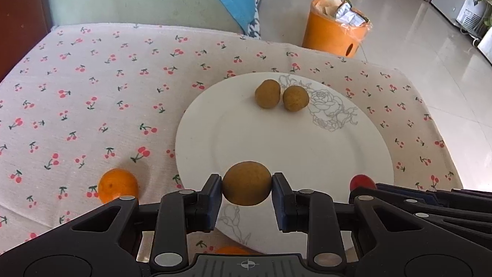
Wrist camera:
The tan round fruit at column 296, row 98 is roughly 2.7 cm across.
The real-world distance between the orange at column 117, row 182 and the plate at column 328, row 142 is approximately 19.5 cm.
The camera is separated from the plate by 26.2 cm.
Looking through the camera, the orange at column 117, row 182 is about 17.7 cm away.
